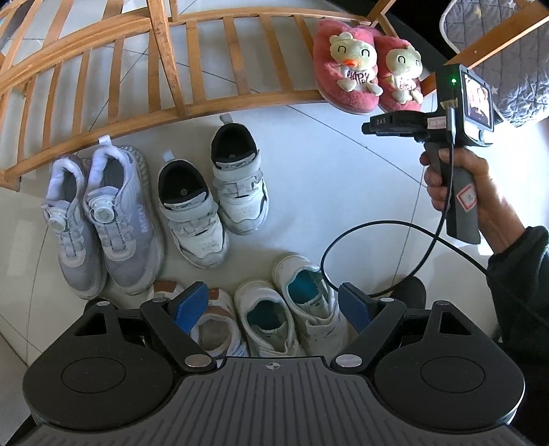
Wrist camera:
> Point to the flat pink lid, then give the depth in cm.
I can't tell, because I don't see any flat pink lid.
> Quick one: point (379, 209) nearer the lens than point (169, 416)?
no
> Is point (219, 337) in excess of 61 cm from the lens?
no
> What's the camera depth reading for the pale floor @ (343, 172)? Tell me briefly.
Somewhere near 39.8 cm.
